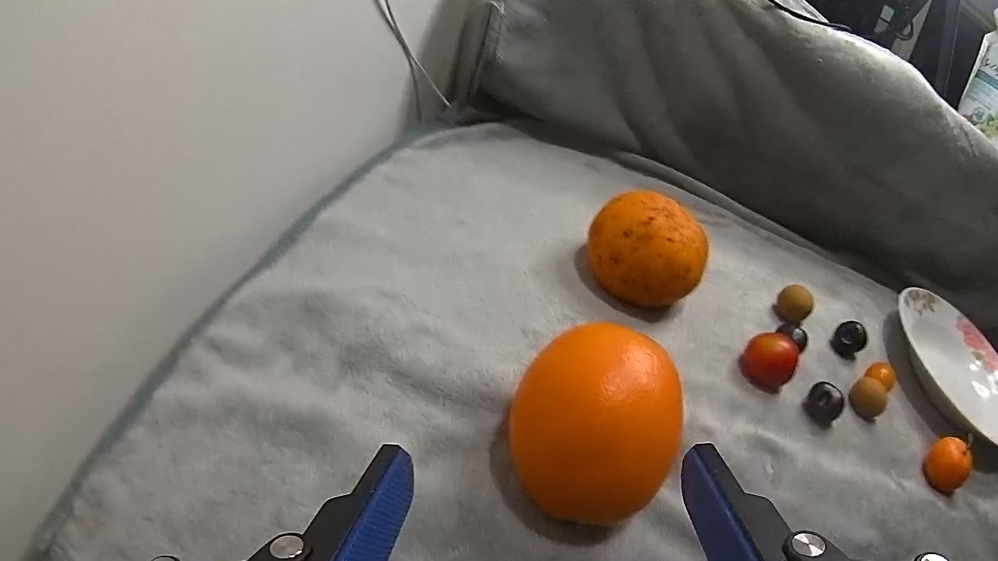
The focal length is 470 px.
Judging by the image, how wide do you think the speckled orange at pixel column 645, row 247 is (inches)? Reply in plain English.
From the image, the width of the speckled orange at pixel column 645, row 247 is estimated at 2.8 inches.

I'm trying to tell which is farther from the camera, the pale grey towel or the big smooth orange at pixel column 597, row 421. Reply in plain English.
Between the pale grey towel and the big smooth orange at pixel column 597, row 421, the more distant from the lens is the pale grey towel.

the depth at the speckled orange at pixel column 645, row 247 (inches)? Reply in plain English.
The distance between the lens and the speckled orange at pixel column 645, row 247 is 9.8 inches.

